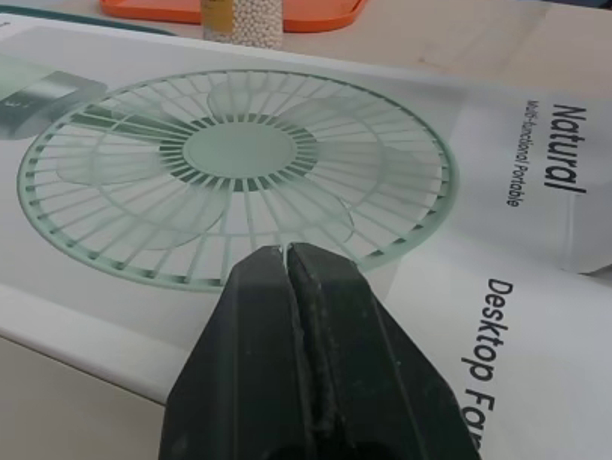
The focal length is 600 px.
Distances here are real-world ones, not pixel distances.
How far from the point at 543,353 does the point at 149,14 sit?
498mm

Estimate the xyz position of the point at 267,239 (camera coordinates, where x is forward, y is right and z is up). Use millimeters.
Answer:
(123, -8, -2)

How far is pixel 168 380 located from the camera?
0.094m

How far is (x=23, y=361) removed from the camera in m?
0.104

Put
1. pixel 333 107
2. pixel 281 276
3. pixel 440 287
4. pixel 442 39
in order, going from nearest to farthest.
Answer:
pixel 281 276 → pixel 440 287 → pixel 333 107 → pixel 442 39

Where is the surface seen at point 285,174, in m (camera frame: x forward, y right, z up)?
(0.145, -0.005, 0.013)

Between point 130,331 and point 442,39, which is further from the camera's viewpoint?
point 442,39

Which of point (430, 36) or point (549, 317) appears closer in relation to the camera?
point (549, 317)

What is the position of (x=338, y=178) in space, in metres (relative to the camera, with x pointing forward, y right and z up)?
(0.144, 0.007, 0.012)

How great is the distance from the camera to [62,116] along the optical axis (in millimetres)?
164

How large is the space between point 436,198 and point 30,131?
4.22 inches

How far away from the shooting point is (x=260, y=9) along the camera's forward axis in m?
0.424

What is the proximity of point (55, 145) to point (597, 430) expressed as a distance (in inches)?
5.28

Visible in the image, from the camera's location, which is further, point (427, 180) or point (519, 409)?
point (427, 180)

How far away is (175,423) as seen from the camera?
62 millimetres

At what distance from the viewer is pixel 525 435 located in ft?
0.299

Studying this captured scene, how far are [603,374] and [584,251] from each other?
0.108ft

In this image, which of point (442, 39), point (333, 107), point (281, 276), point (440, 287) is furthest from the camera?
point (442, 39)

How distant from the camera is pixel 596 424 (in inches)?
3.68

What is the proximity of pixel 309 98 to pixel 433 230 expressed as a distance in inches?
2.78

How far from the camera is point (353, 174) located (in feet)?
0.480

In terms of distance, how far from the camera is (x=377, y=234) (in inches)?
4.99

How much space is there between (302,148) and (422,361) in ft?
0.301
